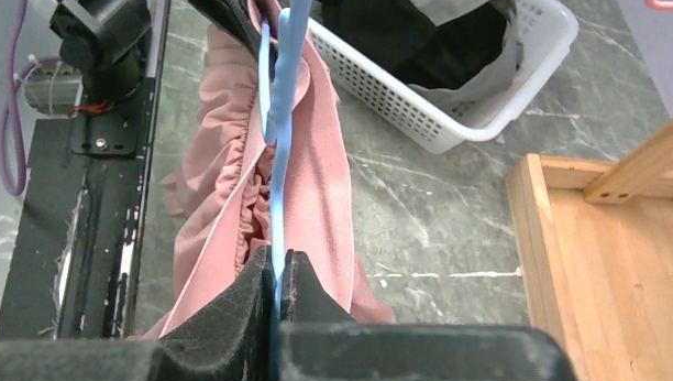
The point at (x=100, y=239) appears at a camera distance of 476 millimetres.
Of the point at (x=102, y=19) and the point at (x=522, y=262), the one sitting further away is the point at (x=522, y=262).
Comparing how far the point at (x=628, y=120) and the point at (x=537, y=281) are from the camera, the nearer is the point at (x=537, y=281).
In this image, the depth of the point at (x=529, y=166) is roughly 555 millimetres.
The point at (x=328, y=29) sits 579 millimetres from the camera.
